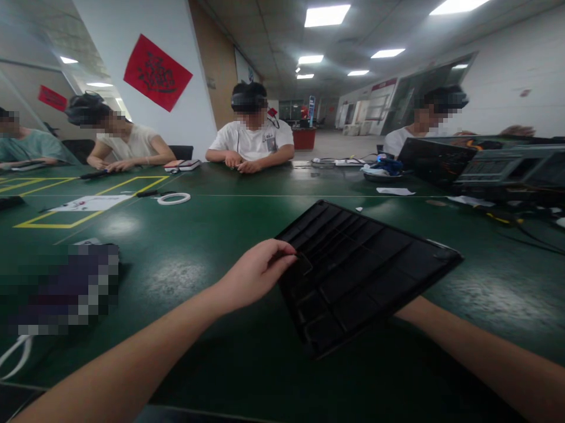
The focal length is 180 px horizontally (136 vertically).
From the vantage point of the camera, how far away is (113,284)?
1.112 feet

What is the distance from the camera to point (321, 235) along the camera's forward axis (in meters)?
0.28

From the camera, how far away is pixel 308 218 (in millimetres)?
334

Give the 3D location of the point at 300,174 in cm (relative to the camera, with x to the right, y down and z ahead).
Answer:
(8.9, -25.4, 96.7)

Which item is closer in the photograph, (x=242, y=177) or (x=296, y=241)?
(x=296, y=241)

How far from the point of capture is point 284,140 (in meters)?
1.16

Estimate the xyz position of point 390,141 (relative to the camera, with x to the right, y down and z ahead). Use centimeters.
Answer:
(78.6, -68.4, 142.0)

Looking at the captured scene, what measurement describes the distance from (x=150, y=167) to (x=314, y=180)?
3.737 ft

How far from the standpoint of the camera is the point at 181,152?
1.40 m

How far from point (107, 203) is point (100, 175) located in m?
0.62

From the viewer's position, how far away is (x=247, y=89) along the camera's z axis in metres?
0.93

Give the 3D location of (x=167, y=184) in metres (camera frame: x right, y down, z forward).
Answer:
(-0.522, -0.163, 0.785)

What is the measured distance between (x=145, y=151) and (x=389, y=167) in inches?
58.39

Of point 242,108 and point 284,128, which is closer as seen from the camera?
point 242,108

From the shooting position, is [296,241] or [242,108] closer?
[296,241]

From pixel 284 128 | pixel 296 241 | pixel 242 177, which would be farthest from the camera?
pixel 284 128

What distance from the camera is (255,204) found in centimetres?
66.2

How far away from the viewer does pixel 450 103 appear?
112.1cm

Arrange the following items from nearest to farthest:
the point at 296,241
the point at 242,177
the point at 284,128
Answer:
the point at 296,241 < the point at 242,177 < the point at 284,128

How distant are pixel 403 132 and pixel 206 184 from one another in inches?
57.14

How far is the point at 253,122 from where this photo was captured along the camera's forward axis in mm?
1086

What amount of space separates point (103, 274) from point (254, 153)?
113.1 centimetres

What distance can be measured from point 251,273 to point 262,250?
3.7cm
